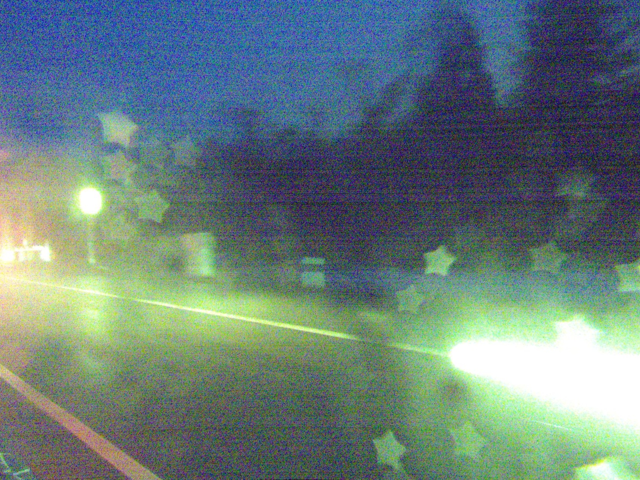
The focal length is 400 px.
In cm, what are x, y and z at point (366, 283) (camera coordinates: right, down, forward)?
(168, 152, 1462)

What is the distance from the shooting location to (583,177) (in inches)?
627

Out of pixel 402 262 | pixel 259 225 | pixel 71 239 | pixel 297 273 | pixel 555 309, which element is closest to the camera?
pixel 555 309

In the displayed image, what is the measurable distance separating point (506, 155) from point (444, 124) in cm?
1820

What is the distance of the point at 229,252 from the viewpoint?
73.8 feet

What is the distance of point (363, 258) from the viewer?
17.3 meters

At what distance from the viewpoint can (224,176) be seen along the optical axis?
30.9m

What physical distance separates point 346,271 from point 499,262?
18.6 feet

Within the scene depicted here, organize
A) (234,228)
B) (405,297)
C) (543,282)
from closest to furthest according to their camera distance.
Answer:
(405,297) → (543,282) → (234,228)

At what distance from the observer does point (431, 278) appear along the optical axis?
14.1 metres

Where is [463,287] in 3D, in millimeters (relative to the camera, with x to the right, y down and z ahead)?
(4583, 1458, 12963)

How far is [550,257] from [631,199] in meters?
2.97

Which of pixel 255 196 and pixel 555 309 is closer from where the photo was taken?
pixel 555 309

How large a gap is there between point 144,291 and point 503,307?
1024cm

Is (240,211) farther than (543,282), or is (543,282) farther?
(240,211)

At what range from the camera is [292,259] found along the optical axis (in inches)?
750

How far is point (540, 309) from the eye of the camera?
29.2 ft

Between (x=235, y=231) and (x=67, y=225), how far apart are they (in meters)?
37.5

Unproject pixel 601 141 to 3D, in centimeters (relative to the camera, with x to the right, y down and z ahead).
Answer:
(1068, -364, 1554)

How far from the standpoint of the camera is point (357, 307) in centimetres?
1742

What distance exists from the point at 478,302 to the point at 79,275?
21265 mm

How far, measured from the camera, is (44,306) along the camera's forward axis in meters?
9.15

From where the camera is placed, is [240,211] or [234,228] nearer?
[234,228]
